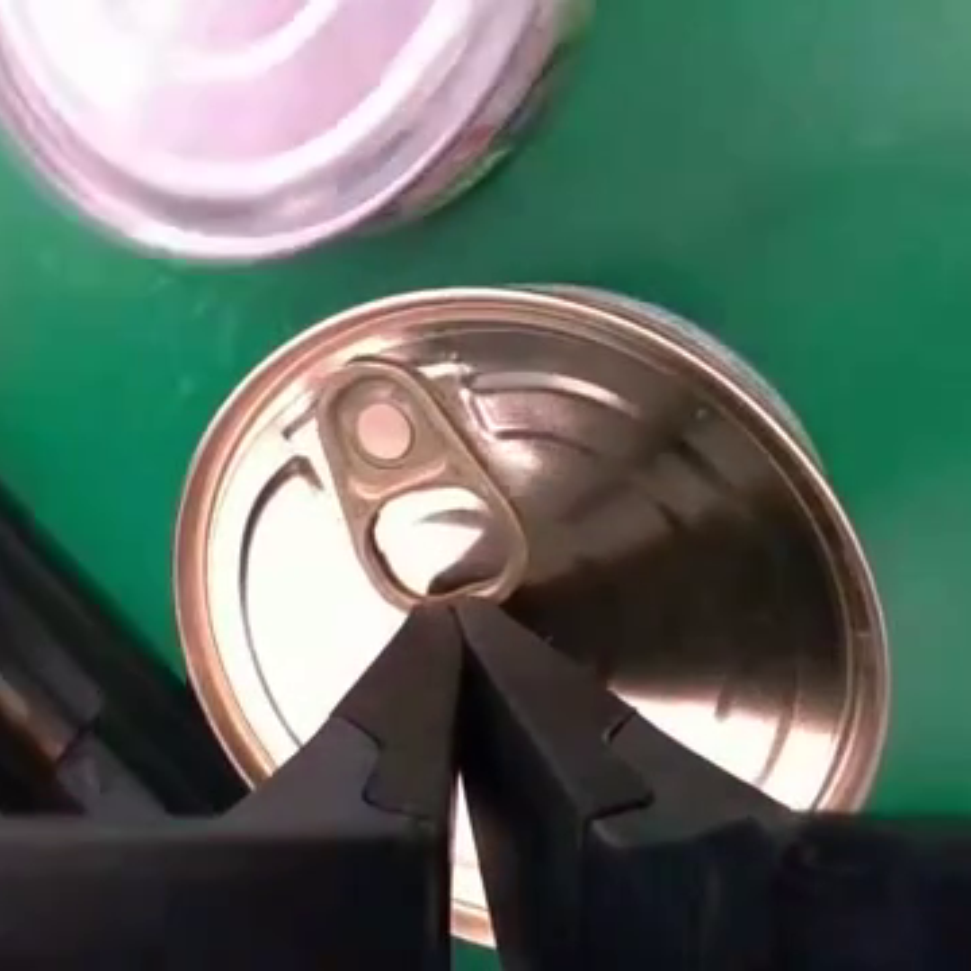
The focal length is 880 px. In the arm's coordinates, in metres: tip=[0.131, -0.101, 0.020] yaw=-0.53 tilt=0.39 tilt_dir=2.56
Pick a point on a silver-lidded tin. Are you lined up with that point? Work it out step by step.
Silver-lidded tin: pixel (516, 446)
Going straight down, the gripper lands at: (537, 544)
Error right in the picture ≈ 0.004 m
Error up in the picture ≈ 0.024 m
Picture right, in the arm's axes = (cos(yaw), sin(yaw)) = (cos(-0.53), sin(-0.53)) = (0.863, -0.506)
Picture up, in the arm's axes = (-sin(yaw), cos(yaw)) = (0.506, 0.863)
Move = error right · picture right + error up · picture up = 0.004 · (0.863, -0.506) + 0.024 · (0.506, 0.863) = (0.016, 0.019) m
New position = tip + move = (0.131, -0.101) + (0.016, 0.019) = (0.147, -0.082) m
Length of the move = √(0.016² + 0.019²) = 0.025 m
Lined up (within 0.02 m)? 0.025 ≥ 0.02, so no
